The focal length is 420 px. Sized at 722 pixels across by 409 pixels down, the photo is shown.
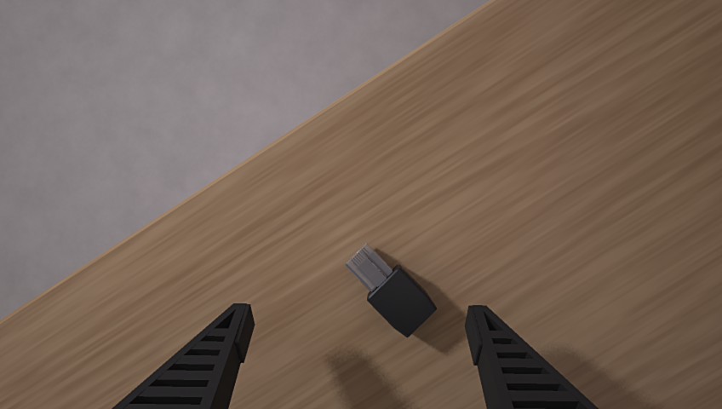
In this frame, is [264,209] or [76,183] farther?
[76,183]

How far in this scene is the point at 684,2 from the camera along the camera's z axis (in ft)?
0.545

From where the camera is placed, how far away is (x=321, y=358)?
0.561 ft

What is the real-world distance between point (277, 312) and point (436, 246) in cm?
7.1

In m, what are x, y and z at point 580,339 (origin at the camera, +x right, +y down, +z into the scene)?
(0.087, 0.053, 0.165)

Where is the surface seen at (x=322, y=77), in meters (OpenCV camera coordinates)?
(-0.078, -0.253, 0.836)

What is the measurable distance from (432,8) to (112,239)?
2.610 feet

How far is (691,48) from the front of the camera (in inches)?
6.51

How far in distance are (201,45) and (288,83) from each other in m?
0.197

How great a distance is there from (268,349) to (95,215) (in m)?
0.852

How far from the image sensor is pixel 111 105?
860 millimetres

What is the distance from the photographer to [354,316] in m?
0.171

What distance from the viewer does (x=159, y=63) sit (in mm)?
856

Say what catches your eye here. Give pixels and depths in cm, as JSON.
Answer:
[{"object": "plug", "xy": [392, 291], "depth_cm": 15.8}]

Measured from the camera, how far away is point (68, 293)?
0.178 m

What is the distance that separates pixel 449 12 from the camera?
2.705 ft

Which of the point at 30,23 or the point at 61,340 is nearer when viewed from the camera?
the point at 61,340
